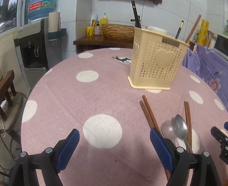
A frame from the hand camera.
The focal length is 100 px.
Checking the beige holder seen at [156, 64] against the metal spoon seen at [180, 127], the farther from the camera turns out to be the beige holder.
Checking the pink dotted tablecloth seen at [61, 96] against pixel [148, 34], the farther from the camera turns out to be the pink dotted tablecloth seen at [61, 96].
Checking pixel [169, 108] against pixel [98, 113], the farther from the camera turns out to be pixel [169, 108].
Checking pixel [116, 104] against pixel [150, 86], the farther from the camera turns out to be pixel [150, 86].
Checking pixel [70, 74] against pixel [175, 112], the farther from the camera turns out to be pixel [70, 74].
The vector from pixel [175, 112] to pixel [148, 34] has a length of 0.190 metres.
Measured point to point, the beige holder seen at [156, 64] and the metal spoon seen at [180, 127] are 0.156 metres apart.
